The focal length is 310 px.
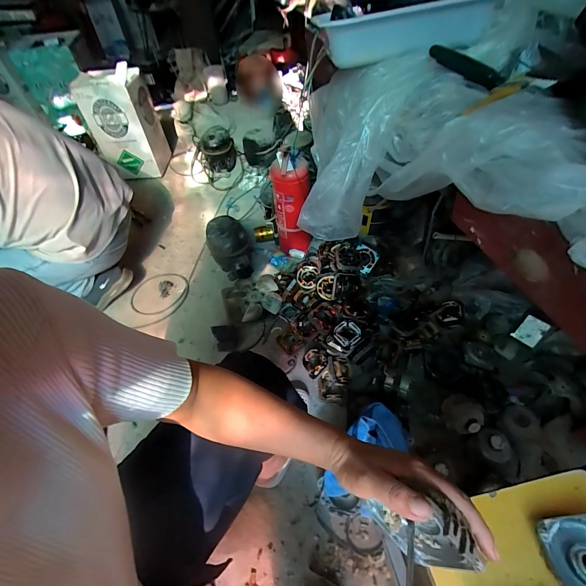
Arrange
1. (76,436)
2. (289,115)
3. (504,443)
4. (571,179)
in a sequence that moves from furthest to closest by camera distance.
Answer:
(289,115)
(504,443)
(571,179)
(76,436)

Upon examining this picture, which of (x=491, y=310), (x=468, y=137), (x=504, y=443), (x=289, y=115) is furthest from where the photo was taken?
(x=289, y=115)

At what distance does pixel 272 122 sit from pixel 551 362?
1.676m

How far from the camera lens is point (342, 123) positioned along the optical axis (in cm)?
60.7

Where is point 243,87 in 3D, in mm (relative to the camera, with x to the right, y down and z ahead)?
(-366, -1515, 2277)

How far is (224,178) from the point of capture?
153.7cm

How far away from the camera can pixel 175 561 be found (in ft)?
1.377

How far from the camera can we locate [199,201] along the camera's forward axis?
145.2cm

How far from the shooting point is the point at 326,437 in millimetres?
342

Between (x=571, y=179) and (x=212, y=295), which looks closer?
(x=571, y=179)

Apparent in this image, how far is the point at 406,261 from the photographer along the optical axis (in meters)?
1.113

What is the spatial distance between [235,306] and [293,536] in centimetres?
64.1

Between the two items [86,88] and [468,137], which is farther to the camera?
[86,88]

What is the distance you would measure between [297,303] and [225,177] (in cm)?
86.1

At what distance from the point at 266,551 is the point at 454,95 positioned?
3.164 feet

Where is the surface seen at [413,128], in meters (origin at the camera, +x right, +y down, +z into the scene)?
(0.197, -0.268, 0.505)

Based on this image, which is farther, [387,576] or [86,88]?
[86,88]

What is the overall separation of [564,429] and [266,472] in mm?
733

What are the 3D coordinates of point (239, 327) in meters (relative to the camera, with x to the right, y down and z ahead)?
(-0.176, 0.114, 1.012)

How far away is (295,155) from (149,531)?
37.12 inches

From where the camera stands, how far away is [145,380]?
291 mm

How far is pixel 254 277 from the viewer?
1.202 metres

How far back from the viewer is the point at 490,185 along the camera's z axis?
1.281ft
